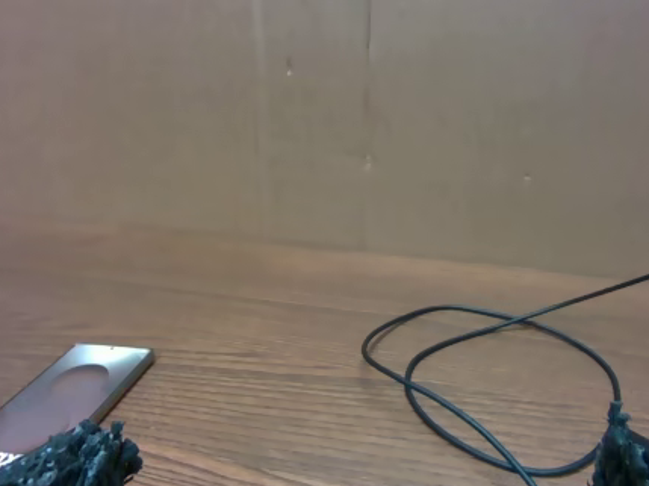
If you want to line up with the phone near (34, 417), is it a left or a right move? Should be left.
How far to go forward till I'm level with the phone near (34, 417)? [mm] Estimated 205 mm.
